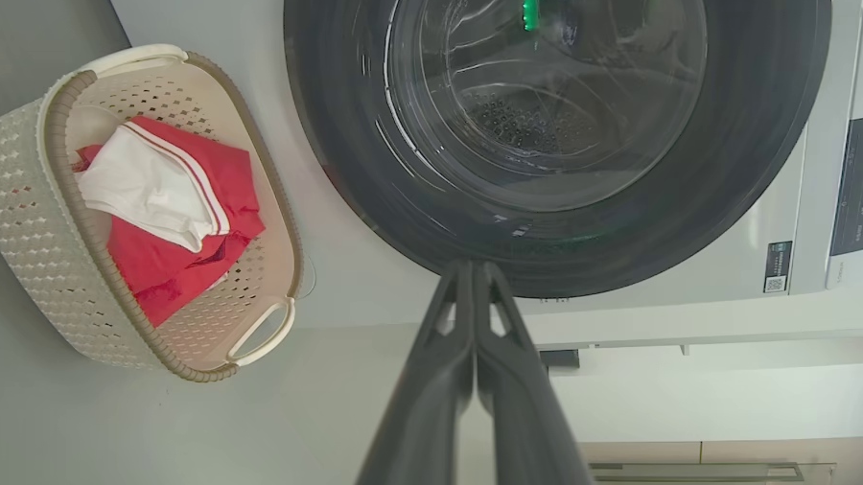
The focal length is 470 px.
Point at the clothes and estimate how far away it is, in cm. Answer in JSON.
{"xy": [186, 239], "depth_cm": 44.3}
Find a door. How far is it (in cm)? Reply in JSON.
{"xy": [348, 97], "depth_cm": 45.7}
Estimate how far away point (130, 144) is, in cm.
41.2
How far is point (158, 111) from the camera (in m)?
0.444
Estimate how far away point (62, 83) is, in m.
0.319
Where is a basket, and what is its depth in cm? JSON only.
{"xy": [22, 210], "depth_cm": 33.5}
